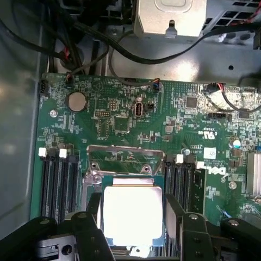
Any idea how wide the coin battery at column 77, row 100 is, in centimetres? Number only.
2.1
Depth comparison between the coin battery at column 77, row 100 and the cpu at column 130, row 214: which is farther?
coin battery
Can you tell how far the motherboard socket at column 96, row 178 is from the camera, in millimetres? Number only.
221
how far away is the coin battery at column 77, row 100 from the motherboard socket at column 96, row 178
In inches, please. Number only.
3.3
